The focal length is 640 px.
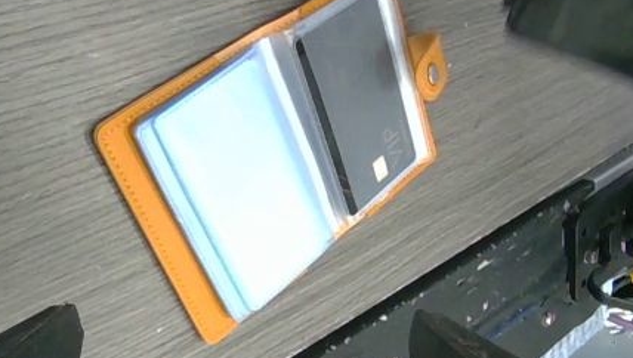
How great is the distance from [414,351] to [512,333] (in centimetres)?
30.8

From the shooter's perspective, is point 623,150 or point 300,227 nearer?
point 300,227

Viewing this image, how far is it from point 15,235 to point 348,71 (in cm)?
15.3

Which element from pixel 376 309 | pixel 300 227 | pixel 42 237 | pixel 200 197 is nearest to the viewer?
pixel 42 237

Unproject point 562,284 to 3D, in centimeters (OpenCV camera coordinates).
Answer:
(17.3, 7.6, 46.4)

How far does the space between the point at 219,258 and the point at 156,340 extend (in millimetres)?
42

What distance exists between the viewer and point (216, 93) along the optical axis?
0.242 meters

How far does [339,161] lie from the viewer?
0.288 metres

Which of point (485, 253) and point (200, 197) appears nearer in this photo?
point (200, 197)

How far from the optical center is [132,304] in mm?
238

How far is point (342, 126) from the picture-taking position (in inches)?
11.26

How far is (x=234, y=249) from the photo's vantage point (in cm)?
25.5

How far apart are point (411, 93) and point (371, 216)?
62mm

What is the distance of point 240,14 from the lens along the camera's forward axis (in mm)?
254

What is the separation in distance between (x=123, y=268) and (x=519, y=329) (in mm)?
293

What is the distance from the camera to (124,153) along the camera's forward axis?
8.84 inches

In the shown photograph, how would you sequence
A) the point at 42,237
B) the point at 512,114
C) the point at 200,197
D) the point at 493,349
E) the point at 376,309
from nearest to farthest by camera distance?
1. the point at 493,349
2. the point at 42,237
3. the point at 200,197
4. the point at 376,309
5. the point at 512,114

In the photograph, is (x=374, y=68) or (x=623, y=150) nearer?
(x=374, y=68)

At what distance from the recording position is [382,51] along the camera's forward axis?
29.6 cm

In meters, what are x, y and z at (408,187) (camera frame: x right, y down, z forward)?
(0.047, 0.005, 0.339)

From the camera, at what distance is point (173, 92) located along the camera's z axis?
0.773 ft

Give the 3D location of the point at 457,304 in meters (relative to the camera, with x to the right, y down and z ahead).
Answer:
(0.083, 0.075, 0.385)

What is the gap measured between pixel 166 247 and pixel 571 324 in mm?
353
